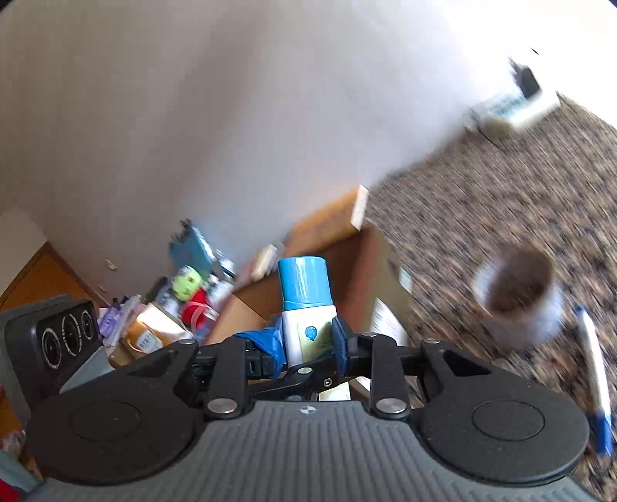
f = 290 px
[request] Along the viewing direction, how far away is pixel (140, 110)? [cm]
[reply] about 74.0 centimetres
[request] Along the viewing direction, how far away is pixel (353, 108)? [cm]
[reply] about 60.3 centimetres
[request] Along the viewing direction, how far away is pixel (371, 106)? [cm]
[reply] about 58.8 centimetres
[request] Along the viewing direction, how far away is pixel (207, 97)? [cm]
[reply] about 67.0 centimetres
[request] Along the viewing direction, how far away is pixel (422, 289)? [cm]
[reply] about 35.0 centimetres
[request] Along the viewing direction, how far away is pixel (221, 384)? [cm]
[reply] about 6.4 centimetres
